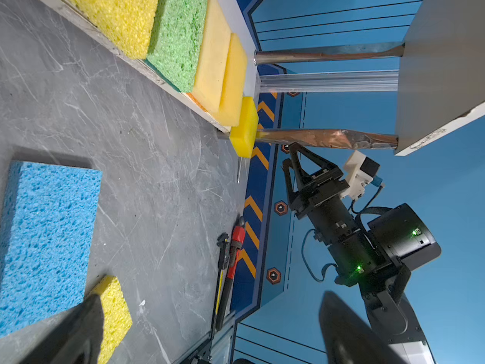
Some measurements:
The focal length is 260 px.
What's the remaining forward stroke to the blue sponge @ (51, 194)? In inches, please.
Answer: 4.6 inches ahead.
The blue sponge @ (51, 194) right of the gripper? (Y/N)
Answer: N.
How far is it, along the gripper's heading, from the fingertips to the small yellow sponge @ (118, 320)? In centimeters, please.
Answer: Looks like 12.9 centimeters.
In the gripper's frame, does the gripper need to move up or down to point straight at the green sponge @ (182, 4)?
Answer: Shift up.
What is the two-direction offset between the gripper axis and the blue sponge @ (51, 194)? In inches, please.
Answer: Move 5.1 inches to the left and 1.2 inches down.
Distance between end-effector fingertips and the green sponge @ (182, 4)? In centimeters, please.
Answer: Estimated at 24.2 centimeters.
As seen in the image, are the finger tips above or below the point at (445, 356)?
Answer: In the image, the finger tips are above the point at (445, 356).
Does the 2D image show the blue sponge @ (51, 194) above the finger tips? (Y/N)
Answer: Y.
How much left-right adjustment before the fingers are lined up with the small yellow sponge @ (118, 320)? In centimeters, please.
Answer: About 10.6 centimeters to the left, I think.
